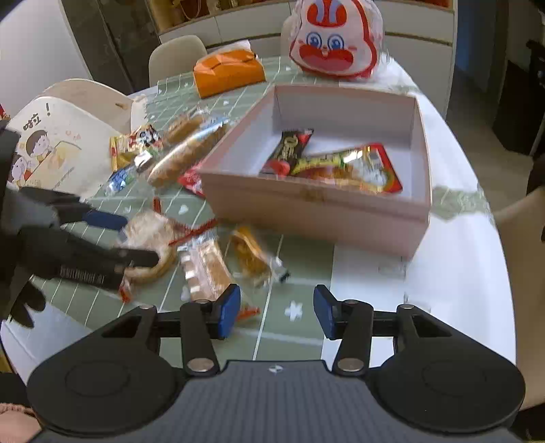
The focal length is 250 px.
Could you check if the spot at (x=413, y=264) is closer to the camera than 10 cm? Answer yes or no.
no
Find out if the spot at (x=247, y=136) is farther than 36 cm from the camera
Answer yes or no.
no
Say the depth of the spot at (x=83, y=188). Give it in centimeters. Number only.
36.5
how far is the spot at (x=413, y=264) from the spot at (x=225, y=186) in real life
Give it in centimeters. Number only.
17.9
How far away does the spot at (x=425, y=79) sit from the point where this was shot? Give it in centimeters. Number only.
100.9
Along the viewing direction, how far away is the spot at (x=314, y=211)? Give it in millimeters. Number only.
203
